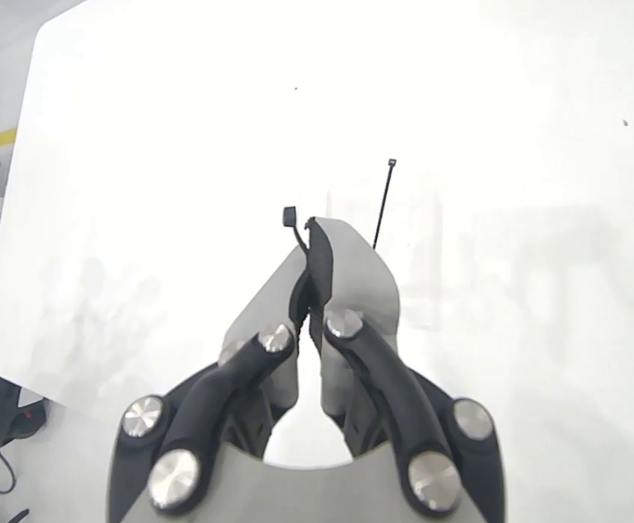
the surface at [250, 179] camera depth: 13 inches
camera depth of the surface at [154, 370]: 14 inches
the surface at [270, 25] compared to the surface at [574, 21], nearer: The surface at [574, 21]
the surface at [154, 370]–the surface at [270, 25] distance: 15 inches
distance from camera to the surface at [522, 54]: 9 inches
estimated depth of the surface at [191, 158]: 14 inches
